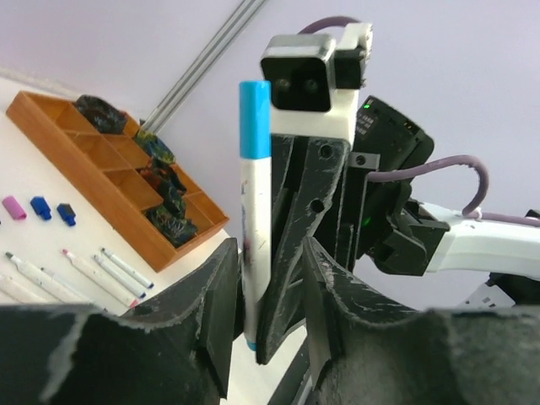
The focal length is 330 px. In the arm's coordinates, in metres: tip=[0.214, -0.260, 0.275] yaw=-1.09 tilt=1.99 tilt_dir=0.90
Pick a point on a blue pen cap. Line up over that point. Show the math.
Blue pen cap: at (256, 96)
Going straight down, the gripper lands at: (266, 247)
Error right in the image ≈ -0.047 m
Error up in the image ≈ -0.005 m (measured in the arm's xy plane; from this camera angle, the point appears above the landing spot)
Image right, in the arm's axes = (cos(yaw), sin(yaw)) = (cos(-1.09), sin(-1.09)) = (0.462, -0.887)
Image up, in the arm's axes = (-sin(yaw), cos(yaw)) = (0.887, 0.462)
Move = error right × image right + error up × image up = -0.047 × (0.462, -0.887) + (-0.005) × (0.887, 0.462) = (-0.026, 0.039) m
Target = tip + move = (0.214, -0.260) + (-0.026, 0.039) = (0.188, -0.221) m
Length of the move = √((-0.026)² + 0.039²) = 0.047 m
Lined up to begin with (within 0.02 m)? 0.047 ≥ 0.02, so no
